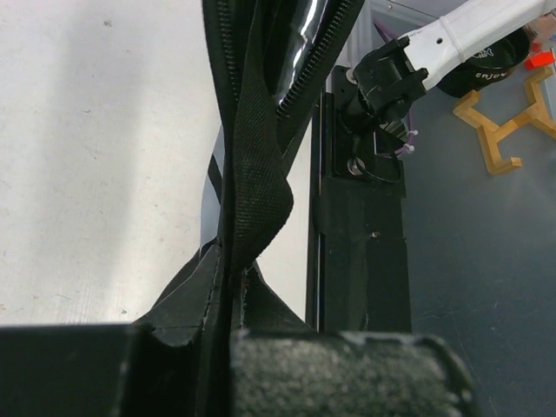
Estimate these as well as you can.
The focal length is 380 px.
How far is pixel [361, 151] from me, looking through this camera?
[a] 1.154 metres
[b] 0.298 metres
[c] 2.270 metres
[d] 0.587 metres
d
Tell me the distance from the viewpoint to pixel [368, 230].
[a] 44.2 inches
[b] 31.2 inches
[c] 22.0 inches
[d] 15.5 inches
c
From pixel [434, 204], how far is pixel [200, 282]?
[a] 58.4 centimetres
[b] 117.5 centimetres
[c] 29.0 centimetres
a
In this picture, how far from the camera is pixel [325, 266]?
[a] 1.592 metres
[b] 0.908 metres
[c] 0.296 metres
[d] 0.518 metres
d
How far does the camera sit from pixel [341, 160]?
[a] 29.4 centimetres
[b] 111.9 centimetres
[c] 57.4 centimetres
c
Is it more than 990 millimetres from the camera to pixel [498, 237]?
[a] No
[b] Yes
a
